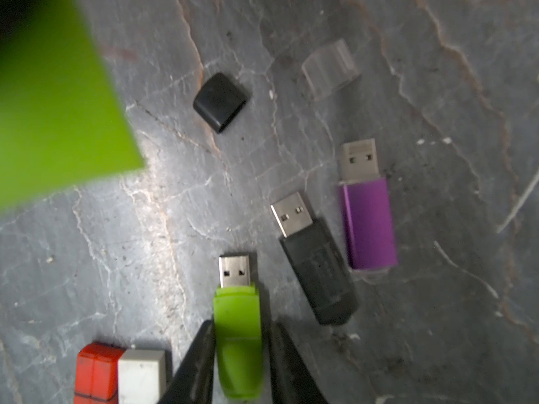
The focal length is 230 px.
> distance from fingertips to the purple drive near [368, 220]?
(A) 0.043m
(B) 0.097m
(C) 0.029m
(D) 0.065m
(D)
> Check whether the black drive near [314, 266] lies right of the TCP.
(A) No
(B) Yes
(B)
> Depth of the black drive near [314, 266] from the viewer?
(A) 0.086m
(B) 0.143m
(A)
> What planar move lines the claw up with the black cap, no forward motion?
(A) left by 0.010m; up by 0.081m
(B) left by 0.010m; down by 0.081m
(A)
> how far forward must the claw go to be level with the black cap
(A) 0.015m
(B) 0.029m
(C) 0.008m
(B)
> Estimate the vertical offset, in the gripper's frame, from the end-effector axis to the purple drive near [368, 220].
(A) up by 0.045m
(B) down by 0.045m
(A)
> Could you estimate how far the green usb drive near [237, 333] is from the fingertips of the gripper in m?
0.008m.
